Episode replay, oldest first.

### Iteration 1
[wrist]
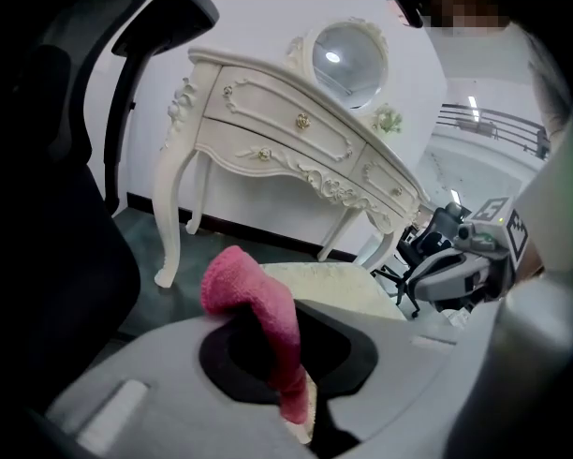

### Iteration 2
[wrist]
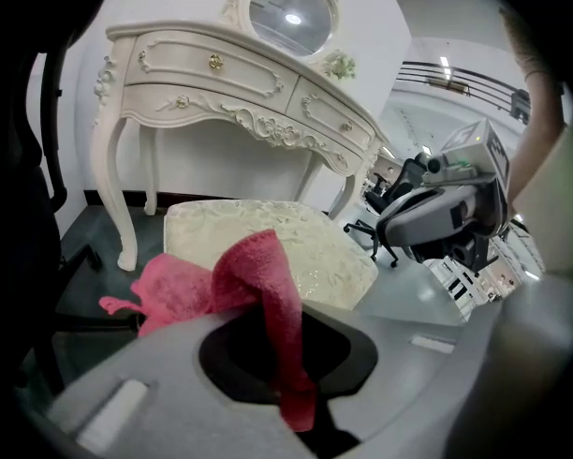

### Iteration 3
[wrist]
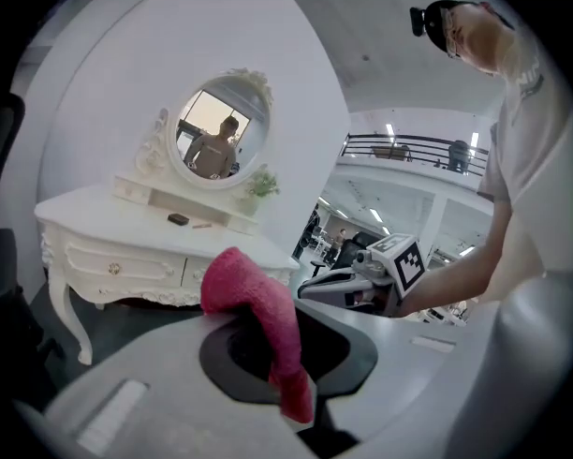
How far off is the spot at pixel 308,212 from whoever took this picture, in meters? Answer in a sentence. The camera sees the spot at pixel 308,212 at a depth of 1.272 m.
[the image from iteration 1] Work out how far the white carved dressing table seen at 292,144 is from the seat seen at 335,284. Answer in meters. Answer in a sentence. The distance of the white carved dressing table seen at 292,144 from the seat seen at 335,284 is about 0.316 m.
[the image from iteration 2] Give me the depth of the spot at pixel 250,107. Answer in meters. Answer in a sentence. The spot at pixel 250,107 is at a depth of 0.279 m.
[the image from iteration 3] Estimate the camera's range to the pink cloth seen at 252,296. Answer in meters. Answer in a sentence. The camera sees the pink cloth seen at 252,296 at a depth of 0.073 m.
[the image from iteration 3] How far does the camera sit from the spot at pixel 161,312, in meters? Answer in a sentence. The range from the camera to the spot at pixel 161,312 is 0.723 m.
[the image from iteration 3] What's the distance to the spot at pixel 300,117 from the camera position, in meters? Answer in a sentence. Seen from the camera, the spot at pixel 300,117 lies at a depth of 0.850 m.
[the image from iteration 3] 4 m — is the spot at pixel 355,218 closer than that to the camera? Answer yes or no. no
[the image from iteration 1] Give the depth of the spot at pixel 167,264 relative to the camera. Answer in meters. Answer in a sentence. Along the camera's viewing axis, the spot at pixel 167,264 is 0.420 m out.
